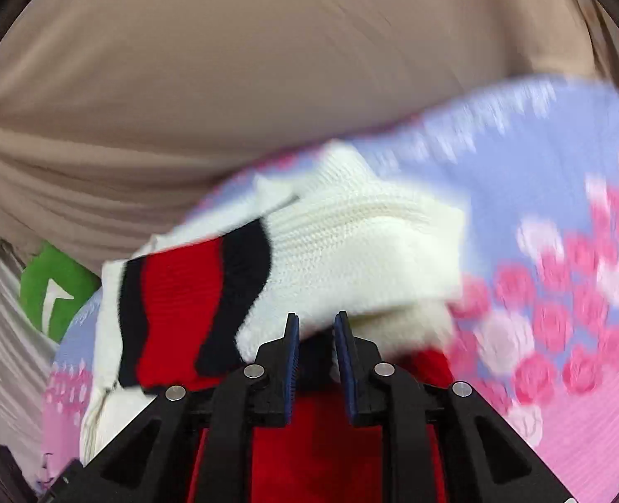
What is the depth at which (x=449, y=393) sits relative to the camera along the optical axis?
61mm

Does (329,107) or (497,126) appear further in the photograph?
(329,107)

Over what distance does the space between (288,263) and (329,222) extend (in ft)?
0.12

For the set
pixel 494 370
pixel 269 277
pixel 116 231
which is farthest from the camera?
pixel 116 231

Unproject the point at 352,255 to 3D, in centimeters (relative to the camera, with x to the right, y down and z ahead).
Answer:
(2.5, 0.2, 14.5)

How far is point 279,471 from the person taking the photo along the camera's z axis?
0.10m

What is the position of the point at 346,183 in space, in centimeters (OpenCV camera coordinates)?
(2.5, -4.8, 17.4)

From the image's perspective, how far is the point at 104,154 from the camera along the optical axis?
0.885ft

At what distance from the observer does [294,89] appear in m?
0.25

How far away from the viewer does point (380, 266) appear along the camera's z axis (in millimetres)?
131

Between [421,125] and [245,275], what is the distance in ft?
0.77

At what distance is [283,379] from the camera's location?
0.250 feet

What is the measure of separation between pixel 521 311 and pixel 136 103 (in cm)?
41.2

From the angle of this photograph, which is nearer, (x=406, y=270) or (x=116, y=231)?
(x=406, y=270)

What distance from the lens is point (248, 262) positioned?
7.42 inches

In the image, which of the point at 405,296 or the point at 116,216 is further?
the point at 116,216

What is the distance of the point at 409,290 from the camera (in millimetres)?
118

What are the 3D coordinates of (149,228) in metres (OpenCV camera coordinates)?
(-0.331, -0.050, 0.457)

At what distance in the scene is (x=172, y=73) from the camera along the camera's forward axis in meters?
0.21

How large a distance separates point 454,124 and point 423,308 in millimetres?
205

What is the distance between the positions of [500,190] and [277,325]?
18.7 cm

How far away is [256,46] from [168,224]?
1.233 feet

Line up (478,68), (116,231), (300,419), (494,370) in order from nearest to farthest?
(494,370) → (300,419) → (478,68) → (116,231)
